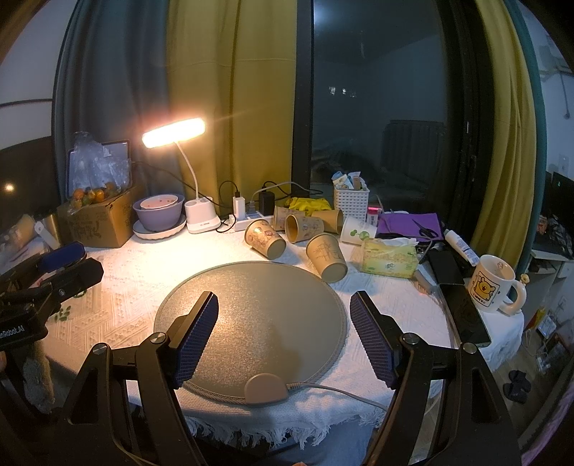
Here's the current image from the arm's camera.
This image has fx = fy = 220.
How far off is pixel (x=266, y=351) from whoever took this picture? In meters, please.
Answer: 0.272 m from the camera.
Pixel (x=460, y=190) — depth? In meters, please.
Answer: About 0.804 m.
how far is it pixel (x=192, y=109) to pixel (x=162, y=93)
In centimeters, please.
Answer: Looks like 11.3 cm.
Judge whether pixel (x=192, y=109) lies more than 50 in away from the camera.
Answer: nope
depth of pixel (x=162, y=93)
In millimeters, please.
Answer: About 458 mm.
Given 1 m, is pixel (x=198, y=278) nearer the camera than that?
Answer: yep
